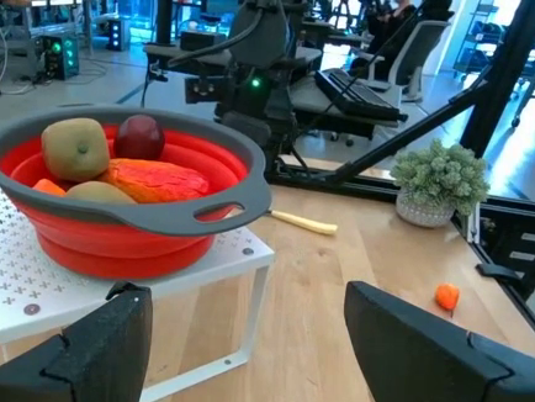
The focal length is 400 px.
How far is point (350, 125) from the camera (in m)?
1.097
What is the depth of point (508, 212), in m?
0.751
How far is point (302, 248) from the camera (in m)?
0.602
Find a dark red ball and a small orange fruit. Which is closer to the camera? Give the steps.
Dark red ball: pixel (139, 141), depth: about 33.8 cm
Small orange fruit: pixel (446, 295), depth: about 50.6 cm
Comparison: 33.8 < 50.6
Closer to the camera: dark red ball
